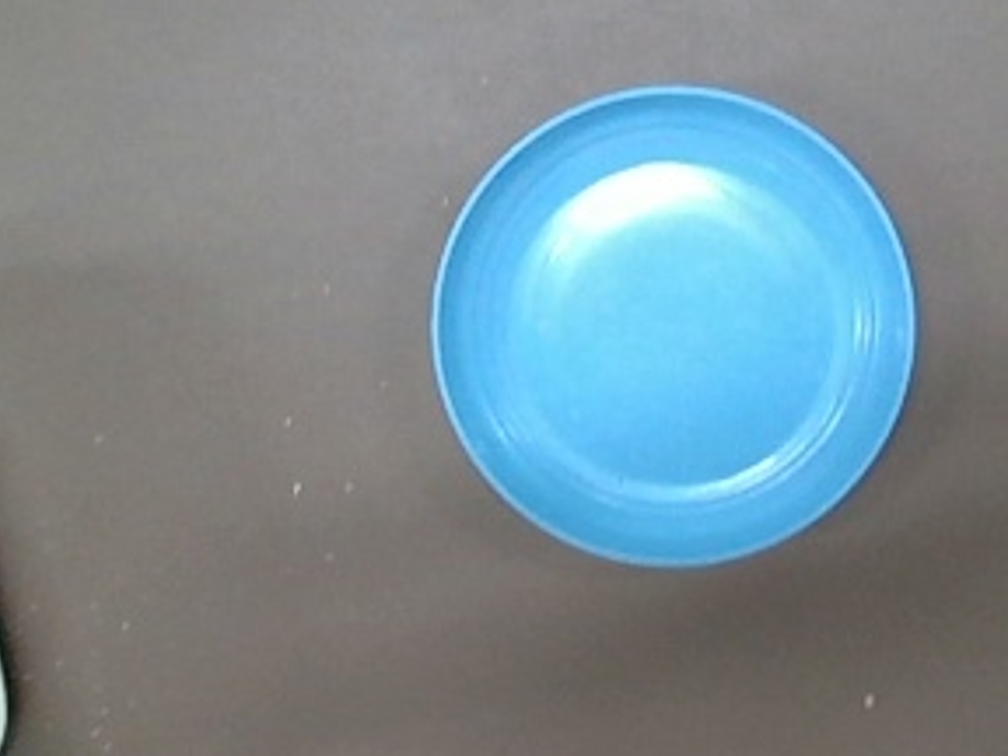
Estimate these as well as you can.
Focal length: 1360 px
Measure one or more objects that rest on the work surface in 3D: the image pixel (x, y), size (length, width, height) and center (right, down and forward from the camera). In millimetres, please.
1. blue plate: [673, 327], [194, 193, 19], [71, -20, 572] mm

